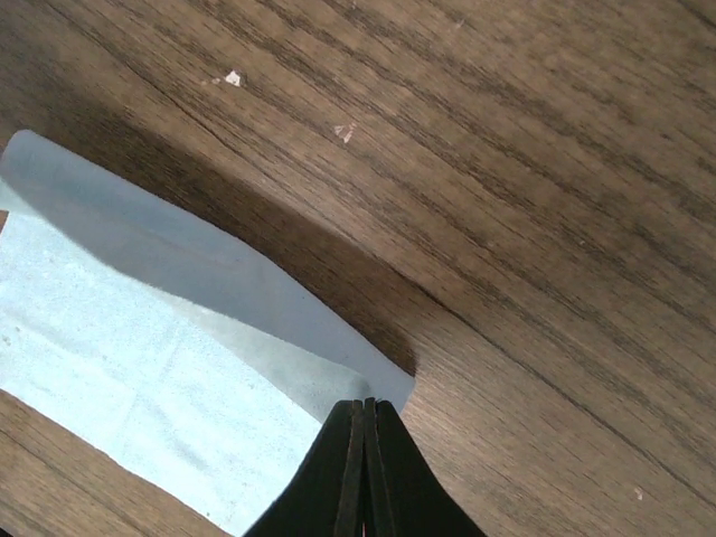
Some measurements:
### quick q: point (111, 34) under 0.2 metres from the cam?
Yes

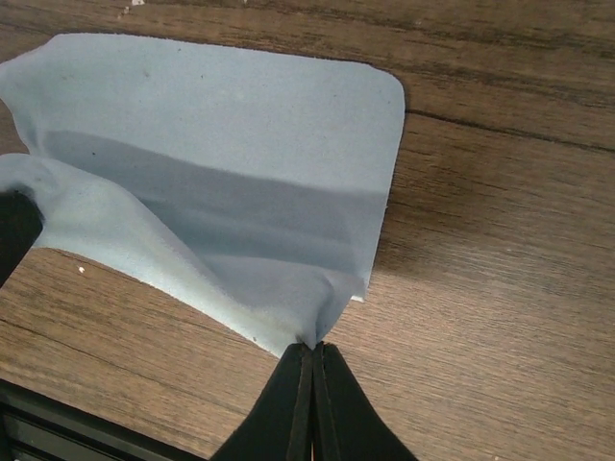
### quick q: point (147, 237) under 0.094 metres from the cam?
No

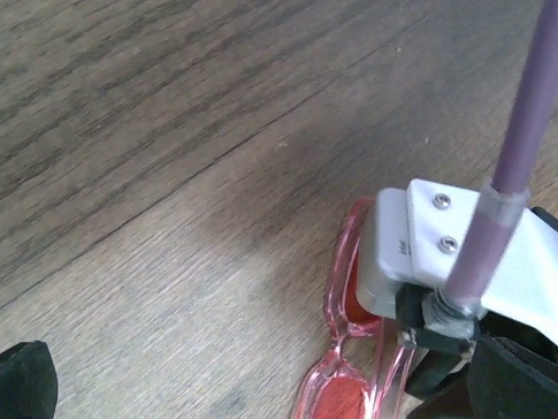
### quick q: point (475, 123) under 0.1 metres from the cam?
No

